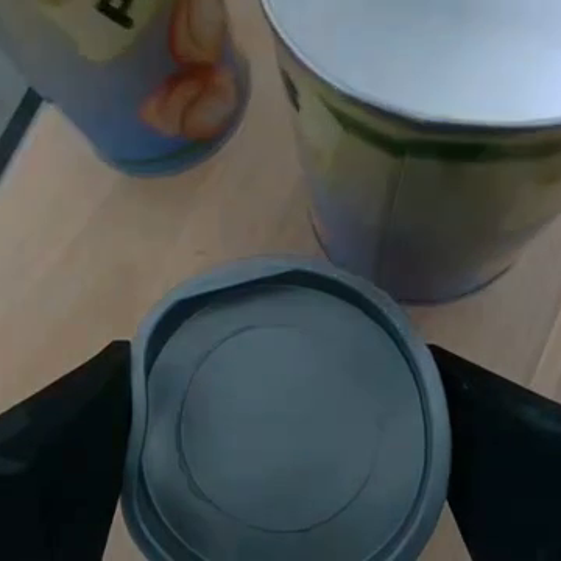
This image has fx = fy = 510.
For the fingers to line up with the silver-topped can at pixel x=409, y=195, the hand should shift 1.8 cm right.
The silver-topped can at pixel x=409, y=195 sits 8.3 cm from the camera.
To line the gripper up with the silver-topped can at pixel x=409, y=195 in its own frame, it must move 4.1 cm up.
